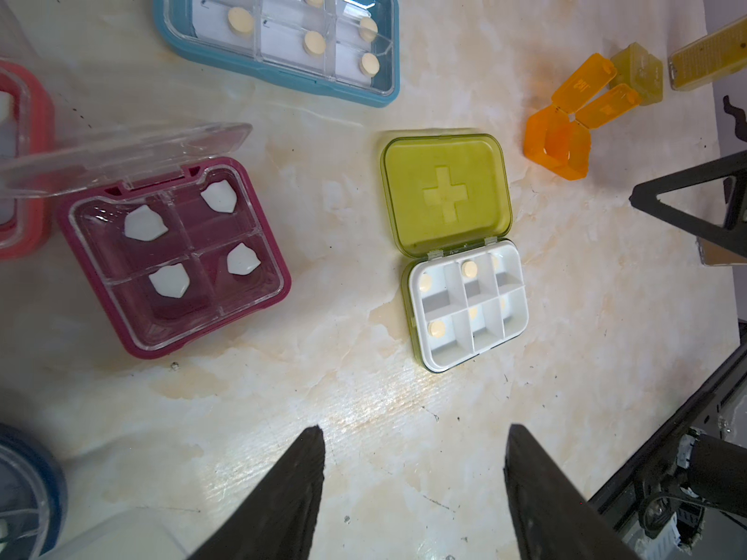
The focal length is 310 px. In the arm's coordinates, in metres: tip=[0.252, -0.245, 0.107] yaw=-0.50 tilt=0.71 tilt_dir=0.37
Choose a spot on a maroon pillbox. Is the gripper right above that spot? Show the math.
Maroon pillbox: at (172, 256)
Where the gripper would land: (328, 376)
Error right in the image ≈ -0.071 m
Error up in the image ≈ 0.059 m
Image right, in the arm's axes = (cos(yaw), sin(yaw)) = (cos(-0.50), sin(-0.50)) = (0.878, -0.479)
Image up, in the arm's axes = (-sin(yaw), cos(yaw)) = (0.479, 0.878)
Move = error right * image right + error up * image up = -0.071 * (0.878, -0.479) + 0.059 * (0.479, 0.878) = (-0.034, 0.086) m
Target = tip + move = (0.252, -0.245) + (-0.034, 0.086) = (0.218, -0.159) m
Length of the move = sqrt((-0.034)^2 + 0.086^2) = 0.092 m
Lined up (within 0.02 m)? 0.092 >= 0.02, so no
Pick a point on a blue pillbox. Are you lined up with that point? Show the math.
Blue pillbox: at (280, 43)
Where the gripper would land: (328, 376)
Error right in the image ≈ -0.029 m
Error up in the image ≈ 0.165 m
Image right, in the arm's axes = (cos(yaw), sin(yaw)) = (cos(-0.50), sin(-0.50)) = (0.878, -0.479)
Image up, in the arm's axes = (-sin(yaw), cos(yaw)) = (0.479, 0.878)
Move = error right * image right + error up * image up = -0.029 * (0.878, -0.479) + 0.165 * (0.479, 0.878) = (0.054, 0.159) m
Target = tip + move = (0.252, -0.245) + (0.054, 0.159) = (0.306, -0.086) m
Length of the move = sqrt(0.054^2 + 0.159^2) = 0.168 m
Lined up (within 0.02 m)? 0.168 >= 0.02, so no
